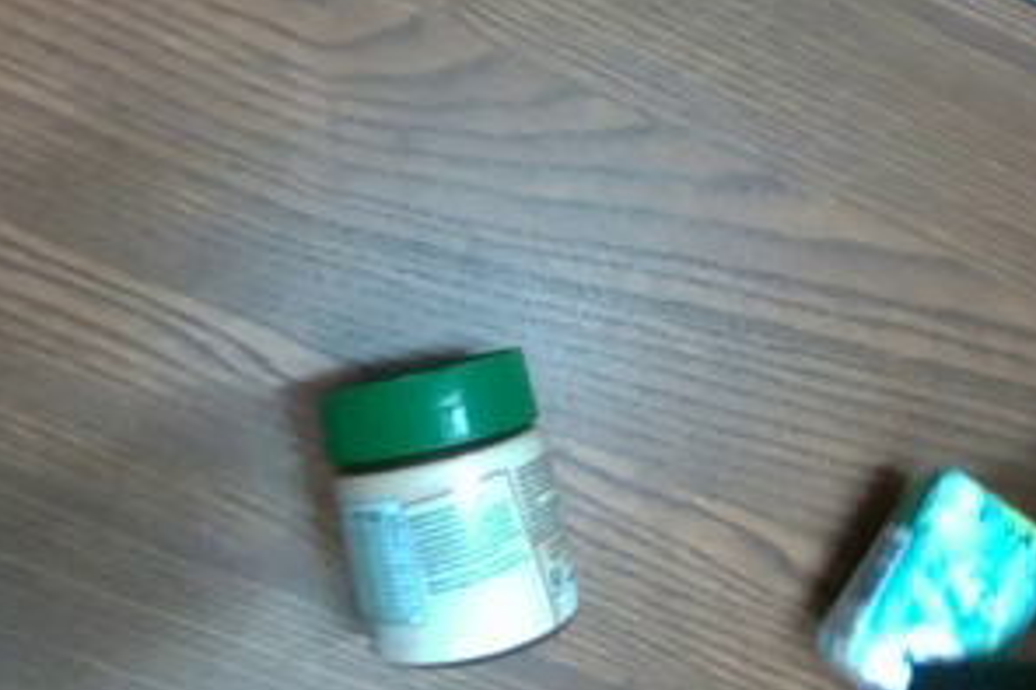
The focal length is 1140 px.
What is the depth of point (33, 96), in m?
0.38
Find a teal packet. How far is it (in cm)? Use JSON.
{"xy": [950, 586], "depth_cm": 38.6}
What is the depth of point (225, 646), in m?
0.37
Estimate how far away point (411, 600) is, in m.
0.33
